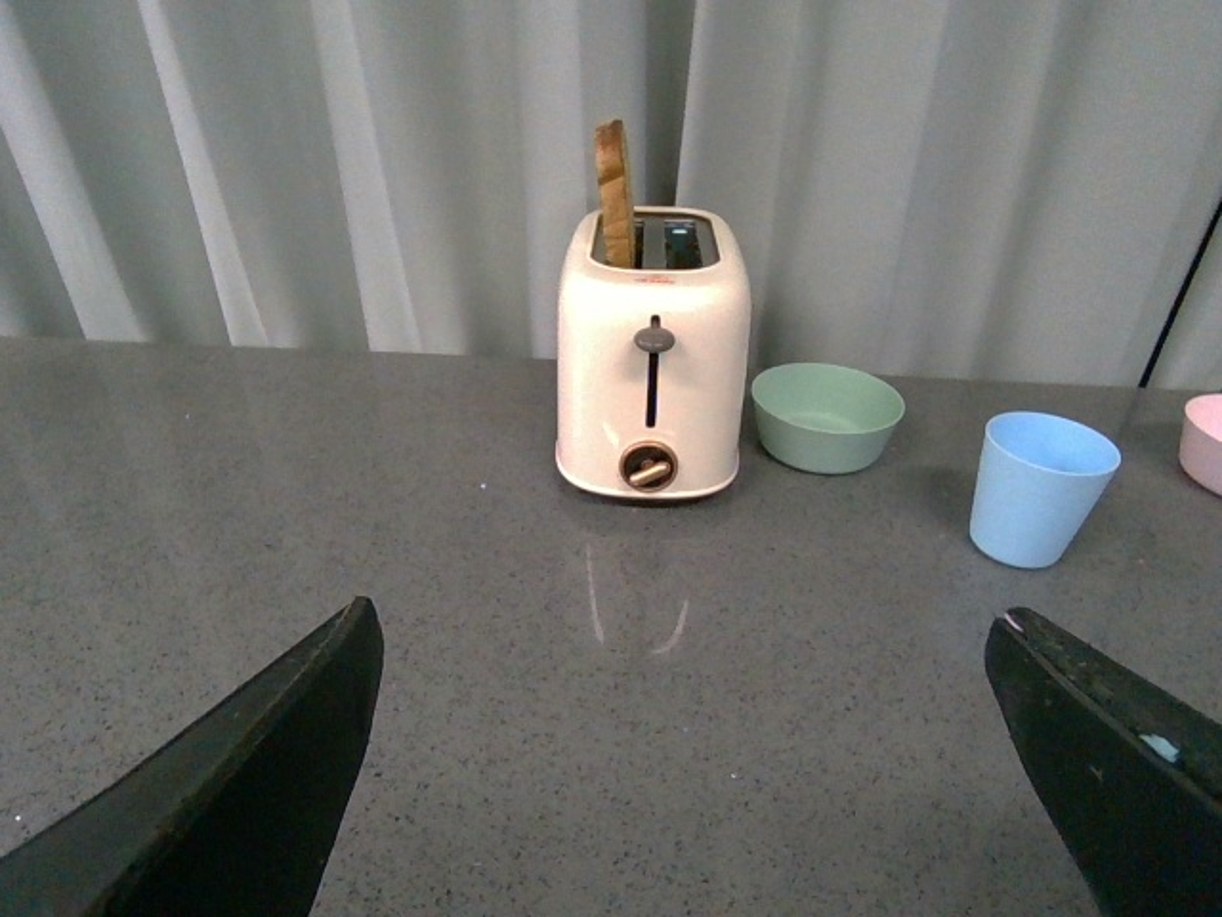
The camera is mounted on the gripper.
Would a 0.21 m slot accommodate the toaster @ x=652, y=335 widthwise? yes
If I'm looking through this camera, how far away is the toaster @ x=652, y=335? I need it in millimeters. The depth is 459 mm.
